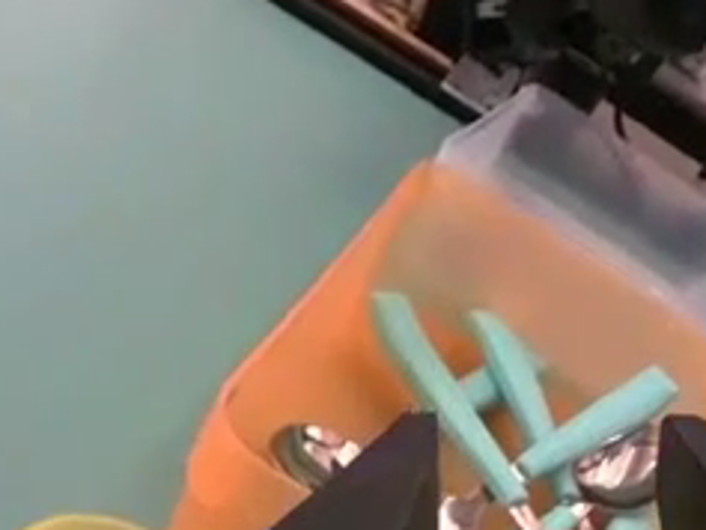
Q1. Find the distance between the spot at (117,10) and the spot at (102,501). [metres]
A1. approx 0.380 m

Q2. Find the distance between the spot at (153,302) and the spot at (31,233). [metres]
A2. approx 0.051 m

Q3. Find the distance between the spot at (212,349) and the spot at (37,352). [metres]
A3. approx 0.066 m

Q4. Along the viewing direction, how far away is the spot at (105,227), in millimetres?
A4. 400 mm from the camera.

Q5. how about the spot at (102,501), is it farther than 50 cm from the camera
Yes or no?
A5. no

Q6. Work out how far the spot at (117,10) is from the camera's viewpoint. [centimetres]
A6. I'd estimate 58.9 cm.

